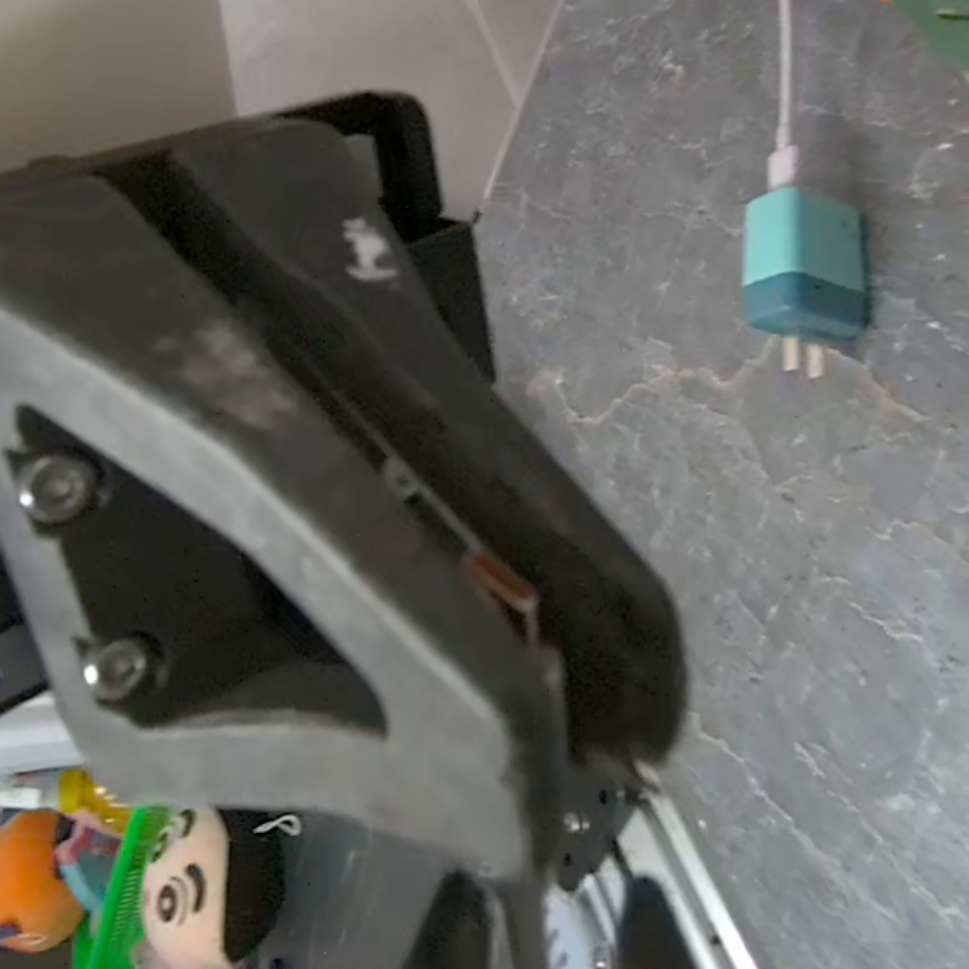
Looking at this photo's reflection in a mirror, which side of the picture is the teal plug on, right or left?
left
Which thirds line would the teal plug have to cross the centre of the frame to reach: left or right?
left
